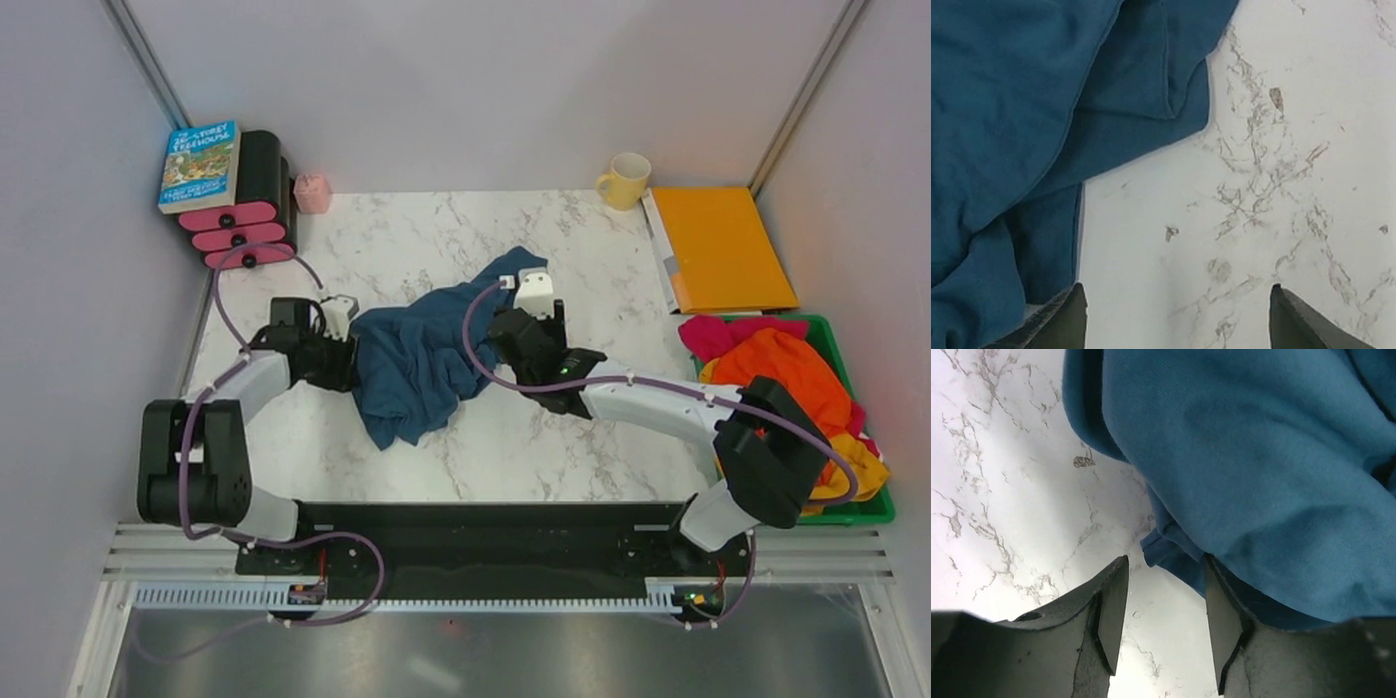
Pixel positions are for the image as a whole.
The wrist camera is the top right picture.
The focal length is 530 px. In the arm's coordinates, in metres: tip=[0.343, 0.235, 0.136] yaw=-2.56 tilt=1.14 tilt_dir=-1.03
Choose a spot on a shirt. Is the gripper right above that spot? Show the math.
Shirt: pixel (958, 146)
Spot straight below the gripper: (1158, 333)
Gap right in the image ≈ -0.094 m
Gap up in the image ≈ 0.080 m
Image right, in the arm's axes = (cos(yaw), sin(yaw)) = (cos(-2.56), sin(-2.56)) = (-0.836, -0.549)
Image up, in the arm's axes = (-sin(yaw), cos(yaw)) = (0.549, -0.836)
Move = gap right × image right + gap up × image up = -0.094 × (-0.836, -0.549) + 0.080 × (0.549, -0.836) = (0.123, -0.015) m
New position = tip + move = (0.343, 0.235) + (0.123, -0.015) = (0.466, 0.220) m
Length of the move = √(0.123² + (-0.015)²) = 0.124 m
Lined up (within 0.02 m)? 0.124 ≥ 0.02, so no
